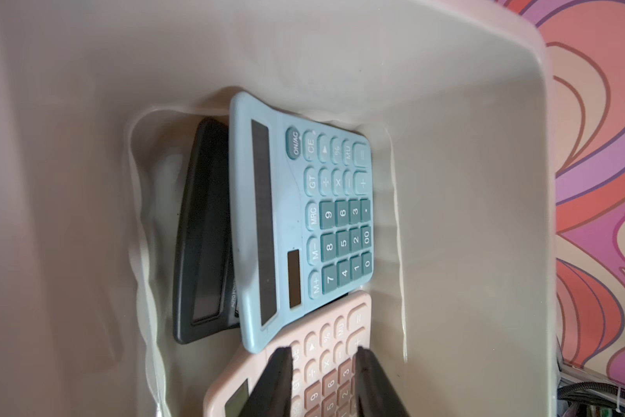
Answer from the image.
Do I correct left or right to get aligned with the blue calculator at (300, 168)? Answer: Left, judging by the image.
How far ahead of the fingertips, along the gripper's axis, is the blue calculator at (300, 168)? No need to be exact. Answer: Roughly 11 centimeters.
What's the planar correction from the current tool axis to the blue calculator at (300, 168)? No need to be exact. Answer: Go 1 centimeter to the left and 4 centimeters up.
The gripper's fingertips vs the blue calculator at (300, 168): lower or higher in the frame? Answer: The gripper's fingertips are lower in the frame.
